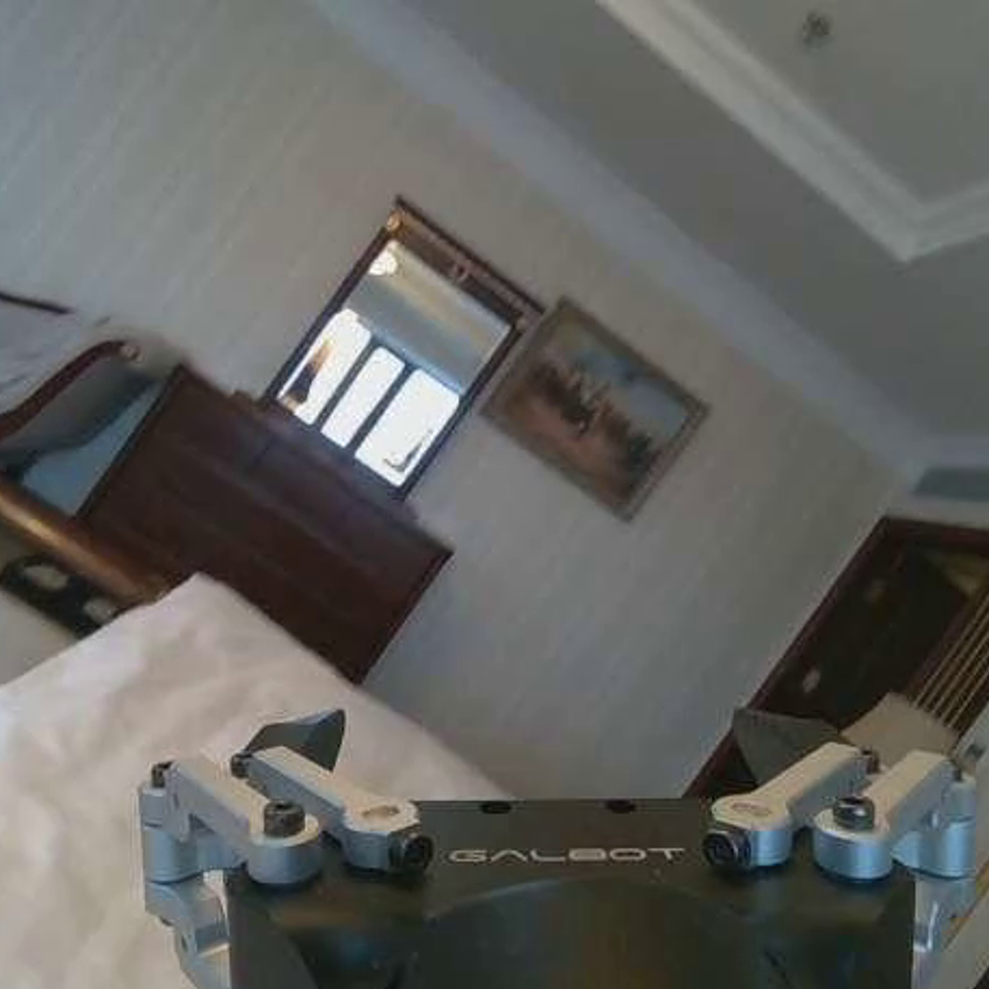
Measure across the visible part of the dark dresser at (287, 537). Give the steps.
Physical size ≈ 113.2 cm
Edge pixels: (135, 436), (405, 616)
Size in pixels = √((405 − 135)² + (616 − 436)²) = 324 px
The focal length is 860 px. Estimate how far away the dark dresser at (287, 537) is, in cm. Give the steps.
Depth = focal length × physical size ÷ size in pixels = 860 × 113.2 ÷ 324 = 300.5 cm
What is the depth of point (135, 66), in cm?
324.2
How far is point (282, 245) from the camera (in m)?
3.387
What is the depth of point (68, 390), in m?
2.666
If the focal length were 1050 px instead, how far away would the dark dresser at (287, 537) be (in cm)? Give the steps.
Depth = focal length × physical size ÷ size in pixels = 1050 × 113.2 ÷ 324 = 366.9 cm
